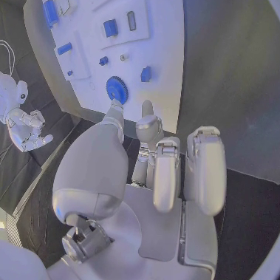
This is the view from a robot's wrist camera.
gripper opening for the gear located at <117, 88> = 5.7 cm.
